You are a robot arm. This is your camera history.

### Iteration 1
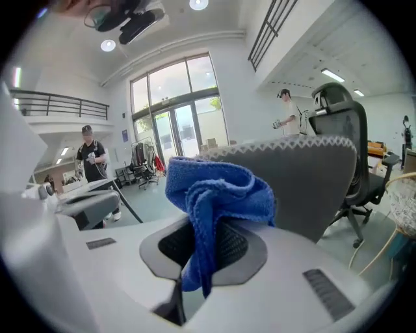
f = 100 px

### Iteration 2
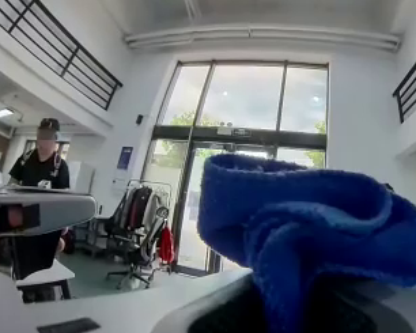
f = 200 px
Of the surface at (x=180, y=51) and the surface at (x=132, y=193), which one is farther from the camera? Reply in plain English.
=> The surface at (x=180, y=51) lies farther out.
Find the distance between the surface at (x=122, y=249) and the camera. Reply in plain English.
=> The surface at (x=122, y=249) sits about 3.03 meters away.
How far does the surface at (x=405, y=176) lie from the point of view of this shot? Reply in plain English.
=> That's 2.25 meters.
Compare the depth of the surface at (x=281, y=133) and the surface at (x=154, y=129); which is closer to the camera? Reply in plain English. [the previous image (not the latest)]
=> The closer one is the surface at (x=281, y=133).
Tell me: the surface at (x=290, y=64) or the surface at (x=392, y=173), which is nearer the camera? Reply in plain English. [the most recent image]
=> Pretty sure it's the surface at (x=392, y=173).
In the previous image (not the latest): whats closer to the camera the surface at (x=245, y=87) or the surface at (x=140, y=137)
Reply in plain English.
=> Looks like the surface at (x=245, y=87).
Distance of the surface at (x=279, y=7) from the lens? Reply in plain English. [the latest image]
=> Roughly 3.69 meters from the viewpoint.
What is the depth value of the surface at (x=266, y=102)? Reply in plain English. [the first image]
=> I'd say 2.64 meters.
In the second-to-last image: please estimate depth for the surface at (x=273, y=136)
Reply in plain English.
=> Approximately 2.90 meters.
